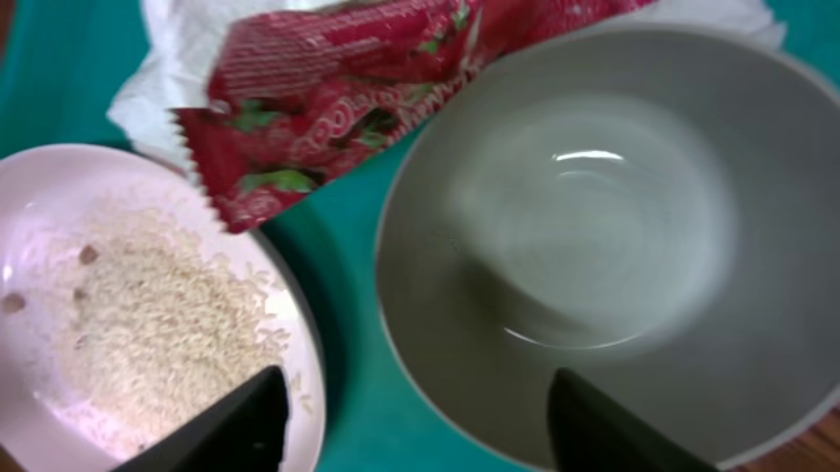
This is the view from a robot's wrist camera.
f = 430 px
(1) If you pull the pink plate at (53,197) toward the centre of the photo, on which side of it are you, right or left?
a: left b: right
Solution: b: right
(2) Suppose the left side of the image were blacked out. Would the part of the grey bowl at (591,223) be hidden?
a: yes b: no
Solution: b: no
